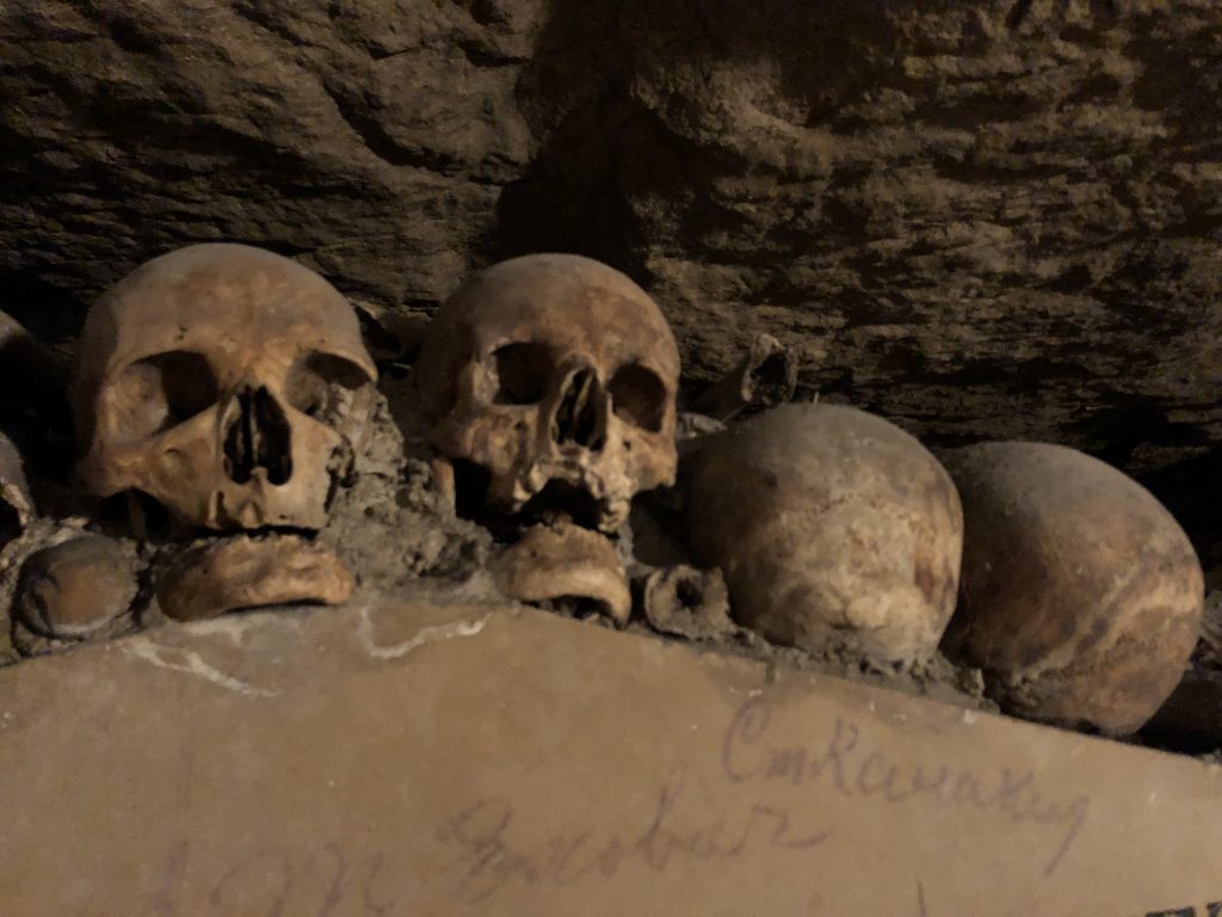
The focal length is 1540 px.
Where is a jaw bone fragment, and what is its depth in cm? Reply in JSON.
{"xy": [252, 576], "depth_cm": 64.7}
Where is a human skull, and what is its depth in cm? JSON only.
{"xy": [223, 389], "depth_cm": 68.0}
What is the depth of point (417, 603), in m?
0.68
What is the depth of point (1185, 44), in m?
0.74
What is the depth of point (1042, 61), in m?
0.75
